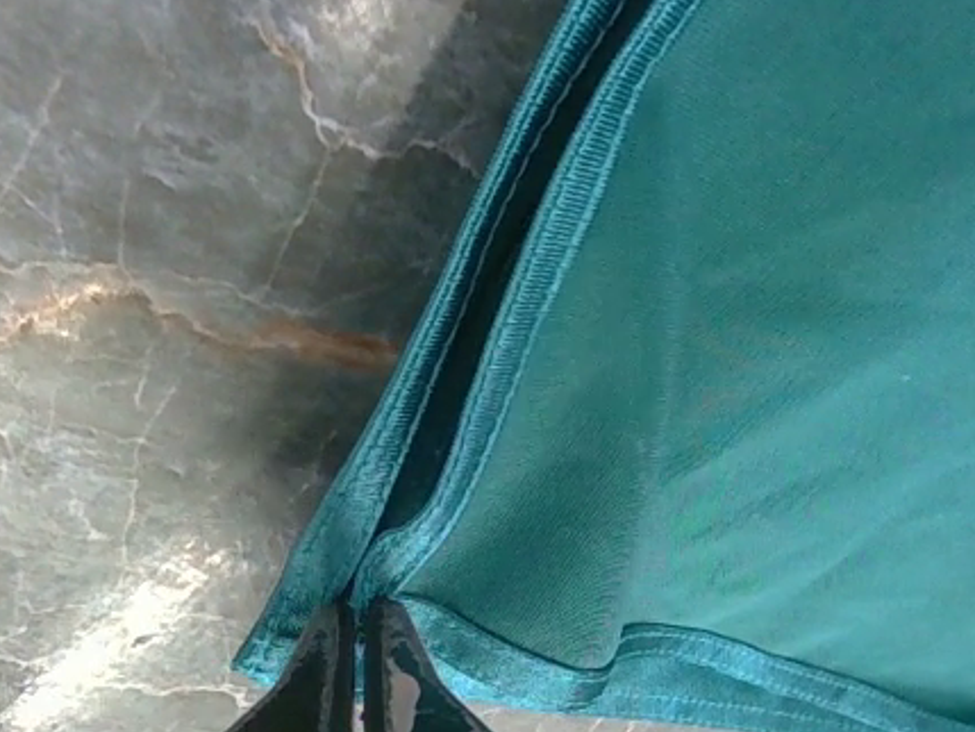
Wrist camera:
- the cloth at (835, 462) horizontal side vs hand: Right.
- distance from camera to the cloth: 18.1 centimeters.
